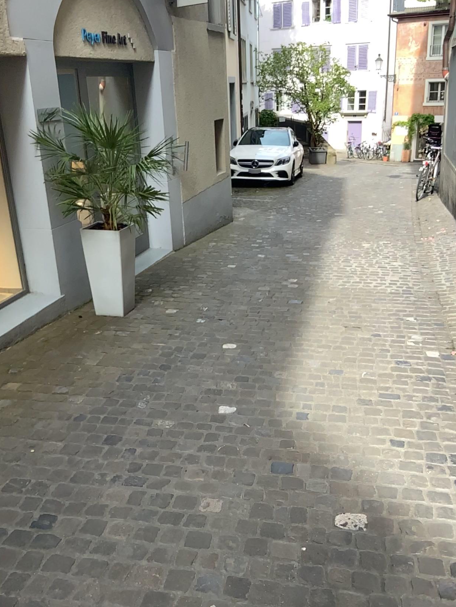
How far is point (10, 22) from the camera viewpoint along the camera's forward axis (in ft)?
12.9

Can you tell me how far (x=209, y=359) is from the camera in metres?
3.83

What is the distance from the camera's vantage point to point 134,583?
6.64 feet

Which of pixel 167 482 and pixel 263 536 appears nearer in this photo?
pixel 263 536

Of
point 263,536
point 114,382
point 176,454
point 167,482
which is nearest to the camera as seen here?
point 263,536

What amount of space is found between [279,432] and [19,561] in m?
1.32

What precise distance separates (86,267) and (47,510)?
2.49 m

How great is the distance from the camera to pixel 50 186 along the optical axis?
450cm

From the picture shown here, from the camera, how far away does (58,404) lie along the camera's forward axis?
326 cm

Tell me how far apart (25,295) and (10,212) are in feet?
2.14

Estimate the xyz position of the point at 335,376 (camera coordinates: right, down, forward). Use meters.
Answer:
(0.64, 0.44, 3.56)

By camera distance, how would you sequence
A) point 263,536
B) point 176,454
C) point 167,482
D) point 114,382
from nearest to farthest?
point 263,536 < point 167,482 < point 176,454 < point 114,382

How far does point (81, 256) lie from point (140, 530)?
3112mm

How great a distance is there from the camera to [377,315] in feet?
15.0

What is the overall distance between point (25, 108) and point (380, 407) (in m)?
3.14

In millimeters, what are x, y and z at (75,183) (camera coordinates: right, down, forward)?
(-1149, -902, 4490)

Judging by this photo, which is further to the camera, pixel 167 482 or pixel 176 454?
pixel 176 454

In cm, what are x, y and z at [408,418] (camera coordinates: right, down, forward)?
(92, 59, 306)

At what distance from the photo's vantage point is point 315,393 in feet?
11.0

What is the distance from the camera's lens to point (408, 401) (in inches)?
127

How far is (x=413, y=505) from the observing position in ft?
7.85

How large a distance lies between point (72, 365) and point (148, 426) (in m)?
0.96
